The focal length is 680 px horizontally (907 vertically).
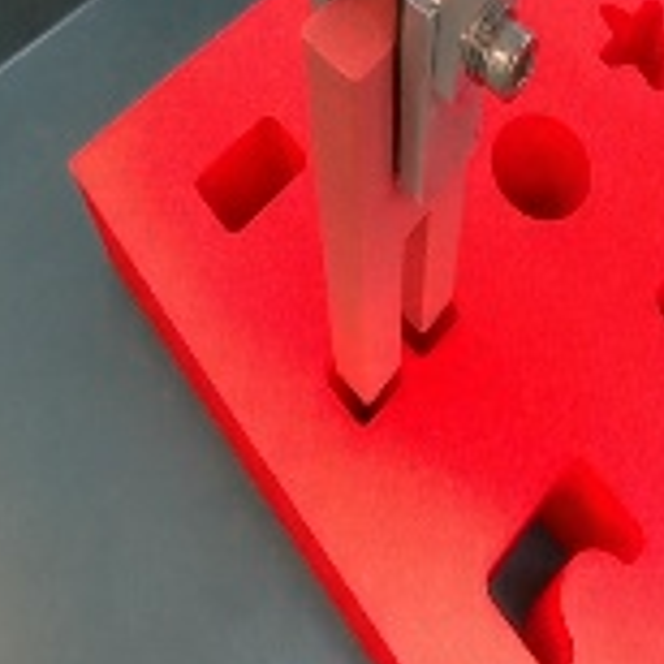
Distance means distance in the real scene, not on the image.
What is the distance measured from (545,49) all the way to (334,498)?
0.152 meters

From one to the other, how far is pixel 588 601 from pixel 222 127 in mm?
165

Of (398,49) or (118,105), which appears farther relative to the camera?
(118,105)

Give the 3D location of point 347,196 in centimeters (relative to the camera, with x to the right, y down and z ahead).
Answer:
(0.3, -2.2, 14.0)

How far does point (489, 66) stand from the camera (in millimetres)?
109

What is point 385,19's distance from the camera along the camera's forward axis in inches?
4.74

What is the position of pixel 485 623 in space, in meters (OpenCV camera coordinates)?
(0.040, 0.057, 0.179)

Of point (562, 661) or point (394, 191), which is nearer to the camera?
point (394, 191)

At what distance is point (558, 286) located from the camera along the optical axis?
0.699ft

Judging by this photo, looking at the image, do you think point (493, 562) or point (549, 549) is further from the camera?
point (549, 549)

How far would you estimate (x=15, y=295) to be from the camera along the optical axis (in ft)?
0.905

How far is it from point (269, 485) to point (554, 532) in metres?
0.098

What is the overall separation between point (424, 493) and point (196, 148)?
0.395 feet

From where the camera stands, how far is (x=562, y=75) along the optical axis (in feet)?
0.802

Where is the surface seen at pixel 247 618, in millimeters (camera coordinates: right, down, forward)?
(-28, 71, 230)

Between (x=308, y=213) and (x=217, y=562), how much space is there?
95mm

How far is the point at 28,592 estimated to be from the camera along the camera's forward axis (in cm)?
23.6

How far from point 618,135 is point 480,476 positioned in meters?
0.111

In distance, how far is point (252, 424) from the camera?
0.201 metres

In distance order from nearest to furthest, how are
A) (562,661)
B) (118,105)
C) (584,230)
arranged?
(562,661) → (584,230) → (118,105)

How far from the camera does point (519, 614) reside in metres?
0.225

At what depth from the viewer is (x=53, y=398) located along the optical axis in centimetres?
26.0

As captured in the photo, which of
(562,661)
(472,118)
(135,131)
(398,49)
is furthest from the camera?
(135,131)
